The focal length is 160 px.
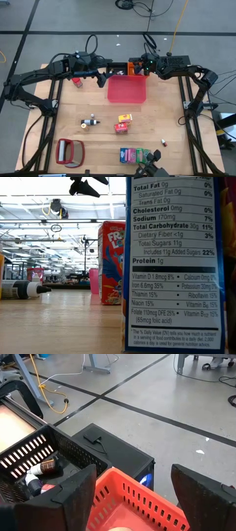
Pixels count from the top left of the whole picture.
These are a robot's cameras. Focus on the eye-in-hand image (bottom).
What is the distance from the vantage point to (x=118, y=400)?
2050 mm

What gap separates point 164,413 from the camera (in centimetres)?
172.3

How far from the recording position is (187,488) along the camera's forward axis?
85 mm

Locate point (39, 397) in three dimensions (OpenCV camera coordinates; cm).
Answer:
(-117.7, -67.0, 235.8)

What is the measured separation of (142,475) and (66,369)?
3238 mm

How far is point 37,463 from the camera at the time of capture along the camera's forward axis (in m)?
0.27

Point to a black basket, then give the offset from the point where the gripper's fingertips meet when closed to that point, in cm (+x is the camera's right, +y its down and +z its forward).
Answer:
(33, 460), offset (-15.1, 1.1, 15.5)

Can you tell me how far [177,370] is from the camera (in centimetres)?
242.3

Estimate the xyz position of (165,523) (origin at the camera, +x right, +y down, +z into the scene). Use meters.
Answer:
(0.048, 0.082, 0.159)

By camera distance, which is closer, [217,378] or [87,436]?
[87,436]

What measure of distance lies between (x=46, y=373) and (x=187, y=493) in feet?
12.46

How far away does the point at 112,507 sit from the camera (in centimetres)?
19.2

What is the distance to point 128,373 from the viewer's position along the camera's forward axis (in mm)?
2621

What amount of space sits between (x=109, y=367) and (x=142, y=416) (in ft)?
5.57

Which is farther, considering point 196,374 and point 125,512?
point 196,374

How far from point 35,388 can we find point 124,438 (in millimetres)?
1639

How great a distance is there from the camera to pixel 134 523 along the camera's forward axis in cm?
18.4

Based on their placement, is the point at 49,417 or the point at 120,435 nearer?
the point at 120,435

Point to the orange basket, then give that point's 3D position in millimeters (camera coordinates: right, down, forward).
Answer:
(141, 501), at (26, 64, 172)
